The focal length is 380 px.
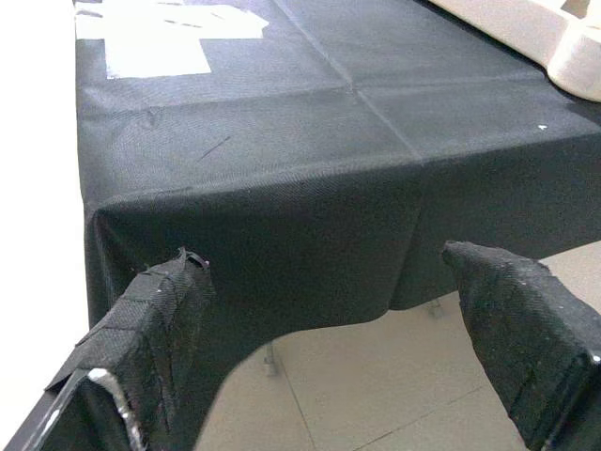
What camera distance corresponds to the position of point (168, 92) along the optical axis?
232 mm

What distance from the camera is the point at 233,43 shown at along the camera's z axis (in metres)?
0.285

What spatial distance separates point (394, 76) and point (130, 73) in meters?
0.184

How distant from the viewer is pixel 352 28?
335mm

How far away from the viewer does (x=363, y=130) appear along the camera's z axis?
0.234 m

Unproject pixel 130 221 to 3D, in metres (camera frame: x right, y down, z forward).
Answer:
(-0.077, -0.002, 0.167)

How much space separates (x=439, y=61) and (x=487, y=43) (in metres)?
0.078

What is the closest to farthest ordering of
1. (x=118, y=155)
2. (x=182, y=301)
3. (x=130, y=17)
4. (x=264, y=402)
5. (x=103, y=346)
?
1. (x=103, y=346)
2. (x=182, y=301)
3. (x=118, y=155)
4. (x=130, y=17)
5. (x=264, y=402)

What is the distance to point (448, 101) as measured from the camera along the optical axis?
273 millimetres

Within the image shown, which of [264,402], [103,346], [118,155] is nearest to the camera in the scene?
[103,346]

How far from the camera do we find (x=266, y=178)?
193 millimetres

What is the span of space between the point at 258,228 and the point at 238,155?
4.0 centimetres

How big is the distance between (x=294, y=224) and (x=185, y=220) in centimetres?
5.5

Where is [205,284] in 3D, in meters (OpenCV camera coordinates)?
(-0.027, 0.015, 0.101)

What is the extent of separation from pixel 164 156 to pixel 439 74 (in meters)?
0.222

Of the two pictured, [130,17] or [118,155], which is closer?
[118,155]

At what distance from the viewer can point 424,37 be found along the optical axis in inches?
13.58

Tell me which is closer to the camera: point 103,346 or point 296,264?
point 103,346

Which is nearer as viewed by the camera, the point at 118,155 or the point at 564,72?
the point at 118,155

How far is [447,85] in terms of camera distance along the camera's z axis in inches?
11.45

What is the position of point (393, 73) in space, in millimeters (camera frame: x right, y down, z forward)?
(67, -116, 290)

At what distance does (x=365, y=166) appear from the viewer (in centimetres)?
21.0

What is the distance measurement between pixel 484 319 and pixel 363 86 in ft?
0.721
